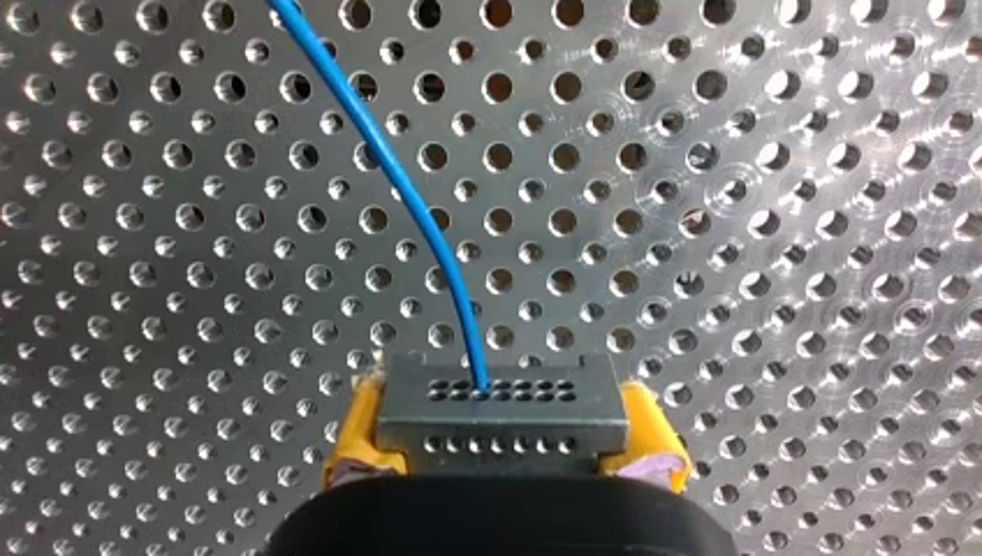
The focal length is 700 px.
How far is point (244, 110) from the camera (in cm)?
21.2
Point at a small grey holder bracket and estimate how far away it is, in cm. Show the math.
Position in the image: (529, 427)
Endpoints: (380, 414), (624, 414)
Apparent size = 624 - 380 = 244 px
True size ≈ 4.0 cm
Distance = focal length × true size / apparent size = 700 × 4.0 / 244 = 11.5 cm
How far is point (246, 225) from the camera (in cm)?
22.7
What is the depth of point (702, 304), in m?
0.224
